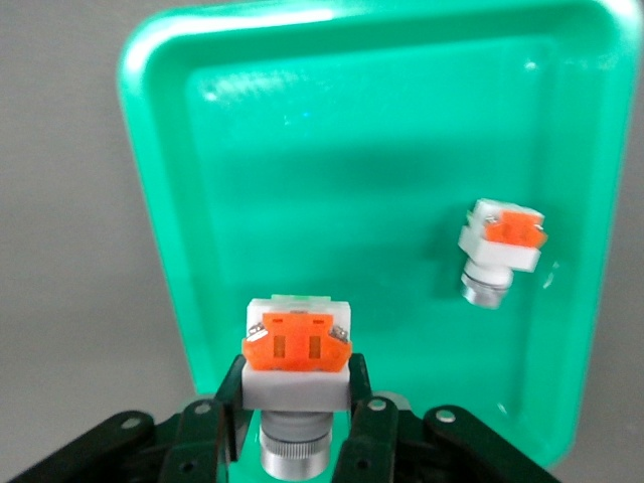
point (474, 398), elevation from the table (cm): 0
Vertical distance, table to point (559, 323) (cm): 2
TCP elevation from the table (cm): 11
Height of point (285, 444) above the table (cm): 13
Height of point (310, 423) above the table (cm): 13
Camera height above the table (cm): 24
